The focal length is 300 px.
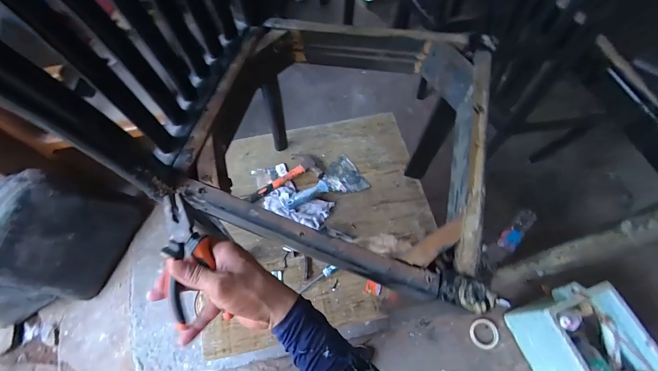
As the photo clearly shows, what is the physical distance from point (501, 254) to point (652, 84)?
27.77 inches

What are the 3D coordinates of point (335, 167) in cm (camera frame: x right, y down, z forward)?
(1.9, -5.1, 85.3)

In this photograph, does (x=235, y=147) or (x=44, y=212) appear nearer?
(x=235, y=147)

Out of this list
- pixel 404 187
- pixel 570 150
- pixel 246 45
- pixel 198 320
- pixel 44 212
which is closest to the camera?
pixel 198 320

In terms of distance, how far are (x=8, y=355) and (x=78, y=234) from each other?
2.278 ft

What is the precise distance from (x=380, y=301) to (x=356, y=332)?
521 millimetres

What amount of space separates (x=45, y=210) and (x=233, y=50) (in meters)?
1.012

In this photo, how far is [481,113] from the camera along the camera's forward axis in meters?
0.409

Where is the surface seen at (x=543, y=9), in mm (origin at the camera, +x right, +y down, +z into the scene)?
(523, -429, 739)

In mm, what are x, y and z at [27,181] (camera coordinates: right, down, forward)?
(-1004, -12, 1009)

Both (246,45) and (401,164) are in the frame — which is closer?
(246,45)

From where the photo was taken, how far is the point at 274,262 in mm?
740

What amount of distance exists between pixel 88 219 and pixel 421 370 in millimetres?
1335

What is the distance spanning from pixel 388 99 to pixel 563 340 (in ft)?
4.057

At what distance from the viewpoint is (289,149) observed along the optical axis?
87.8cm

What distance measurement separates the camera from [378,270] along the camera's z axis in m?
0.325

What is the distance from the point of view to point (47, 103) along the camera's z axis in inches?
9.54

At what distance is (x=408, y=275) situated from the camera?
0.318 metres

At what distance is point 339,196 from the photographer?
79.4cm

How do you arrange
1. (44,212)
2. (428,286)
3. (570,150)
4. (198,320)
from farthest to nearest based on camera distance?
(570,150)
(44,212)
(198,320)
(428,286)

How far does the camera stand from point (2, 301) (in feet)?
3.763

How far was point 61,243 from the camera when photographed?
3.394 feet

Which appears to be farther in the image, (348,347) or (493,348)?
(493,348)
